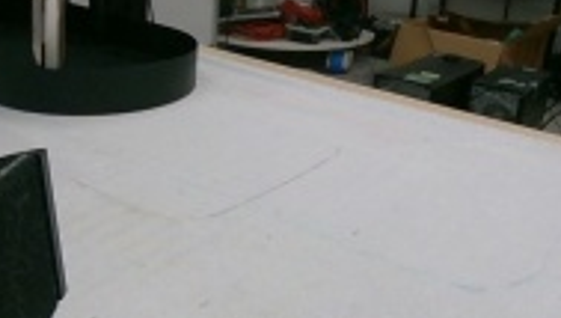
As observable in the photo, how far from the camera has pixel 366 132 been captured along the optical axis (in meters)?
0.41

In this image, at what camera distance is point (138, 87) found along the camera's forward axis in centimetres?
41.9

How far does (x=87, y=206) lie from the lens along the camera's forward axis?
0.976ft

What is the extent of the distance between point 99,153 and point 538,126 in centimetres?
178.8

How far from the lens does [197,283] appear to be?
0.805ft

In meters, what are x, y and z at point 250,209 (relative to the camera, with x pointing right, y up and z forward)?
(-0.014, -0.023, 0.304)

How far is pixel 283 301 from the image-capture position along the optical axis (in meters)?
0.24

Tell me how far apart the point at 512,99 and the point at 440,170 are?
146.0cm

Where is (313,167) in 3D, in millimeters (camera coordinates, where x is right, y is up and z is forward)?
(18, -5, 355)

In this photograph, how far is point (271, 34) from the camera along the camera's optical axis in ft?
10.06

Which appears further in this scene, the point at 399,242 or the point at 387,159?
the point at 387,159

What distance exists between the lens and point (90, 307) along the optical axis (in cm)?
22.9

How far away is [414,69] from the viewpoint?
1.78 metres

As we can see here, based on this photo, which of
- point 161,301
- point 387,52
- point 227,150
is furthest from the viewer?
point 387,52

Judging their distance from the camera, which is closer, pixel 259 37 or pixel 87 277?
pixel 87 277

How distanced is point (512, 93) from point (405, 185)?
1488 millimetres

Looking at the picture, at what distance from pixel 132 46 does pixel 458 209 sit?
34.0cm

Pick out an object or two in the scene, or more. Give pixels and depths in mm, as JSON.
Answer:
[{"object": "slim silver tag", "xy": [51, 7], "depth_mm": 408}]
